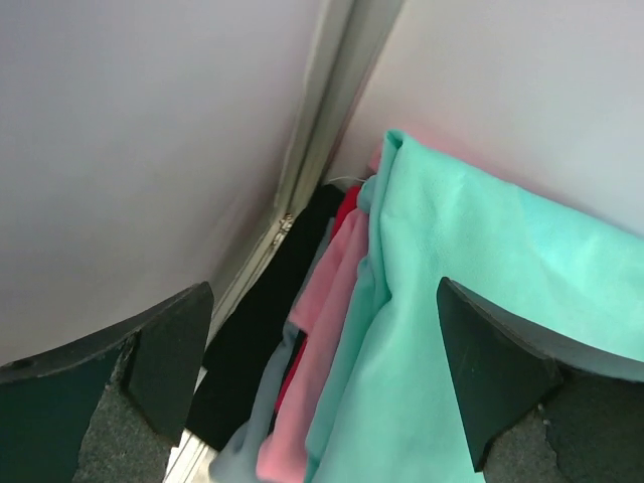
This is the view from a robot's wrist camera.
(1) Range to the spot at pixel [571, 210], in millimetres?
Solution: Around 242 mm
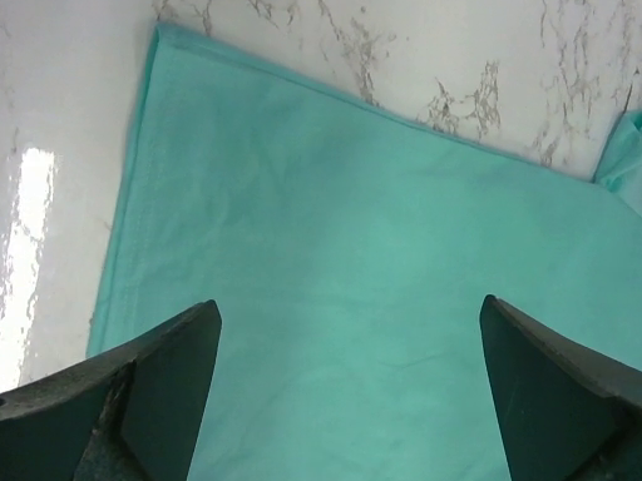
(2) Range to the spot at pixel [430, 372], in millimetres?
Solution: Around 393 mm
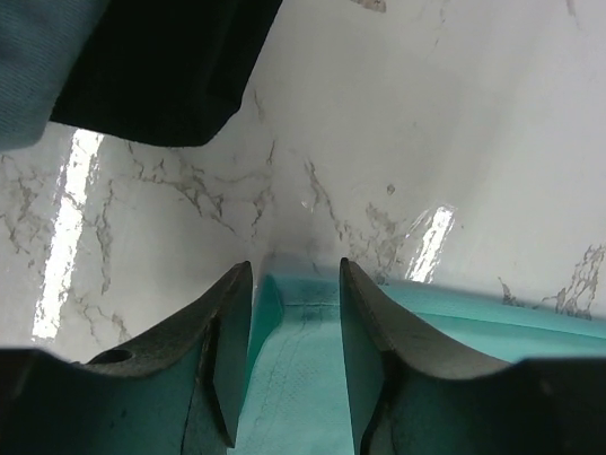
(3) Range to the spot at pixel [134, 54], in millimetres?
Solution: Around 109 mm
